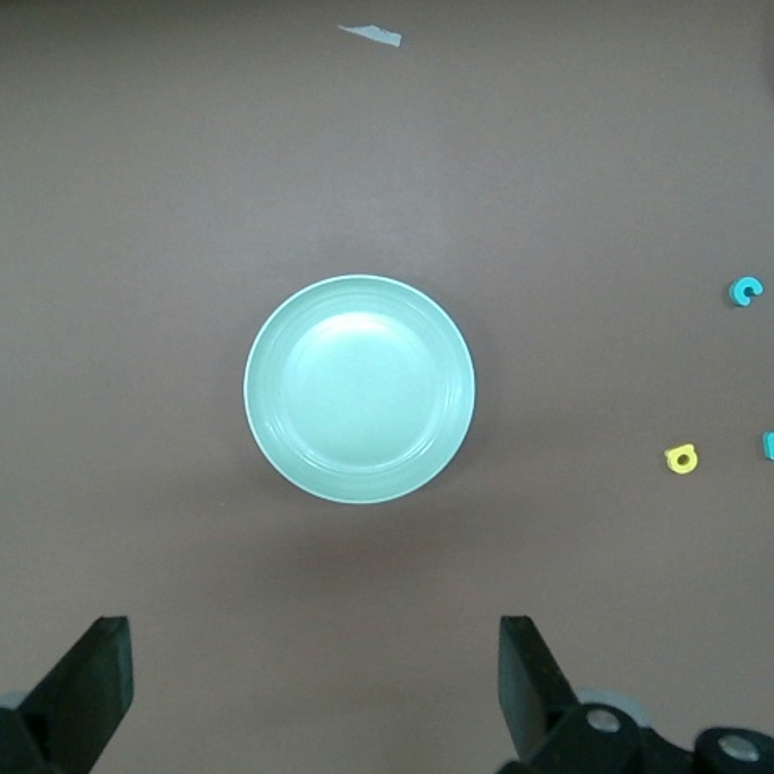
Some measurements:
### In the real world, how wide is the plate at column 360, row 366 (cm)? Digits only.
19.6

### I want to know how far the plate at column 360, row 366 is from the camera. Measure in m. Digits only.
0.550

